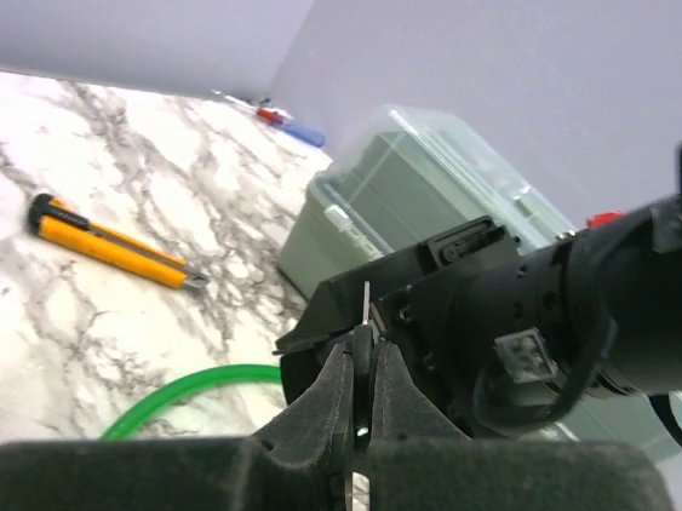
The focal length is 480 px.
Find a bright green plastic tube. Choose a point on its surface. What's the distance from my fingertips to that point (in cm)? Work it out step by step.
Where the fingertips would meet: at (372, 356), depth ≈ 14.9 cm
Bright green plastic tube: at (206, 380), depth ≈ 36.1 cm
Forward = object depth − fingertip depth = 36.1 − 14.9 = 21.2 cm
Right of the fingertips ≈ -13.5 cm
Down from the fingertips ≈ 4.7 cm
Distance = √(forward² + right² + down²) = √(21.2² + (-13.5)² + 4.7²) = 25.6 cm
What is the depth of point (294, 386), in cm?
24.3
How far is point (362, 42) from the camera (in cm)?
74.4
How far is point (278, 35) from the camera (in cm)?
76.5
